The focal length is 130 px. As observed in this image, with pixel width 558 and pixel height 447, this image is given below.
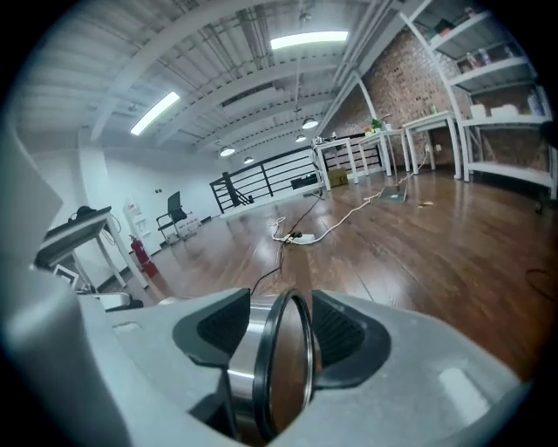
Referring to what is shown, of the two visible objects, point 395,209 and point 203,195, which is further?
point 203,195

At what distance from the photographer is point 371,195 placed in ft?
3.748

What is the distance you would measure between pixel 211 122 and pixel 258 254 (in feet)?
15.191

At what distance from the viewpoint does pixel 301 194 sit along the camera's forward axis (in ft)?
8.586

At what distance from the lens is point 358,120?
2.899m

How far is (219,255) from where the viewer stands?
3.236ft

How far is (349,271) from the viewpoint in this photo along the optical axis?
441 millimetres

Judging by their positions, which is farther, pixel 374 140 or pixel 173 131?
pixel 173 131

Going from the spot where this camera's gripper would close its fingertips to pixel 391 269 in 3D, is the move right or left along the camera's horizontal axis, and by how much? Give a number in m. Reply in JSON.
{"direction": "right", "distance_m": 0.394}

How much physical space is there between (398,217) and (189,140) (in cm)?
564.2

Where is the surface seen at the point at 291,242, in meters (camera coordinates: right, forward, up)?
(0.065, 0.814, -0.112)

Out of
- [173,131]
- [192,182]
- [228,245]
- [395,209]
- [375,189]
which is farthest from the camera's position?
[192,182]

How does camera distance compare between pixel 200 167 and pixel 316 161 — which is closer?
pixel 316 161

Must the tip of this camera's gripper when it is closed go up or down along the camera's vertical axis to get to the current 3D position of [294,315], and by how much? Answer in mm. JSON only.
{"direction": "down", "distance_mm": 233}

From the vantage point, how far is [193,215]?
3507mm

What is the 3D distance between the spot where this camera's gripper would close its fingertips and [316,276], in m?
0.429

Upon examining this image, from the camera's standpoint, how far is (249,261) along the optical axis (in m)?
0.757

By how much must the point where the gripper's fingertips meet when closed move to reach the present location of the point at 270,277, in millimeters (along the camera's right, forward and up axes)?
(-40, 459, -184)

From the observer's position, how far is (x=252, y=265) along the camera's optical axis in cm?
69.8

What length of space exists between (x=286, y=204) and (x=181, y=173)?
378.2 cm

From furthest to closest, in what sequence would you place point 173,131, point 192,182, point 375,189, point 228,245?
point 192,182 > point 173,131 > point 375,189 > point 228,245

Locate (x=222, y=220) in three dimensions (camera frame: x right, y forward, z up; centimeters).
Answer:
(-133.5, 285.0, 8.9)

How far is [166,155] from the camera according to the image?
2876mm

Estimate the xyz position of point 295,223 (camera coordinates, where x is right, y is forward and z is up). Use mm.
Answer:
(121, 1142, 11)

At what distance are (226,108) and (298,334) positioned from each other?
4.137 meters

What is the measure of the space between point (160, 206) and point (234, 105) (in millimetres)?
3118

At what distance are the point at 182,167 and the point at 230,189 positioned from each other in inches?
73.27
